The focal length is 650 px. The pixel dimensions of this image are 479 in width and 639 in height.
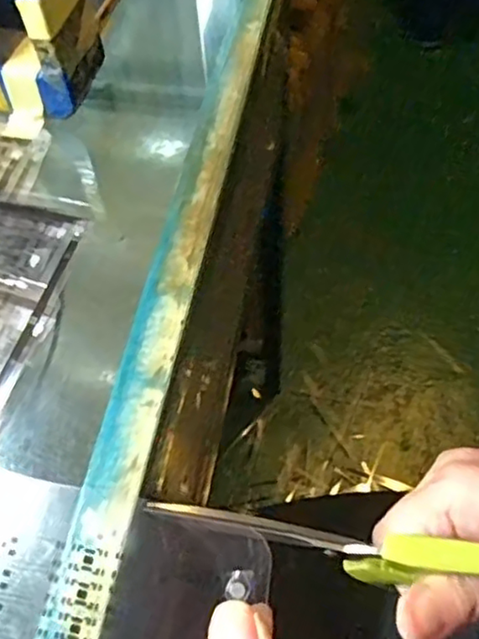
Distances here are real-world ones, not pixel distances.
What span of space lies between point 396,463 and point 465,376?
20.2 cm

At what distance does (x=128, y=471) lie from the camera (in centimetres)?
25.9

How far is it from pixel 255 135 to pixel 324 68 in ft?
0.51

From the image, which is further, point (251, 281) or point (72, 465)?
point (251, 281)

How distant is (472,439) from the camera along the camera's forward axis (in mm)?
1060

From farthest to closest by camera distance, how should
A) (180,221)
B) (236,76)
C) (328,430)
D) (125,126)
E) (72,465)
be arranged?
1. (328,430)
2. (125,126)
3. (236,76)
4. (180,221)
5. (72,465)

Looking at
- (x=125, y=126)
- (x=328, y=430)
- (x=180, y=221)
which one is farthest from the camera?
(x=328, y=430)

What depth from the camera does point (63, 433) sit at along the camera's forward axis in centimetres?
26.2

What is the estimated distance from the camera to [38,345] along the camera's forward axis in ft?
0.92

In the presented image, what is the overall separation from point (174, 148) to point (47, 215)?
29.4 centimetres

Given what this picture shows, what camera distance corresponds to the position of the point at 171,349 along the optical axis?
0.29 m

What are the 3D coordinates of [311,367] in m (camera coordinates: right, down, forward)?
(0.126, 0.083, 1.140)

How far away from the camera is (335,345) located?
1.17m

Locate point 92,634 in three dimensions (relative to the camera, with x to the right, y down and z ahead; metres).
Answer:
(-0.049, 0.105, 0.220)

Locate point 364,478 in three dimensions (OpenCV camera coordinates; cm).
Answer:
(19.6, 24.9, 103.7)

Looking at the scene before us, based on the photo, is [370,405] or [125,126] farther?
[370,405]

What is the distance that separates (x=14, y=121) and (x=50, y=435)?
0.632 feet

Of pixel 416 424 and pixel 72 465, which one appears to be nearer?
pixel 72 465

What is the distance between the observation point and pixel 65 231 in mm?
314

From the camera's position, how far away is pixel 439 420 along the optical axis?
1076 millimetres

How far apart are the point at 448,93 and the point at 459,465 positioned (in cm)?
127.8

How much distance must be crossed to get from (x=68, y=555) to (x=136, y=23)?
1.678ft

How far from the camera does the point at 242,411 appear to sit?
3.596 ft
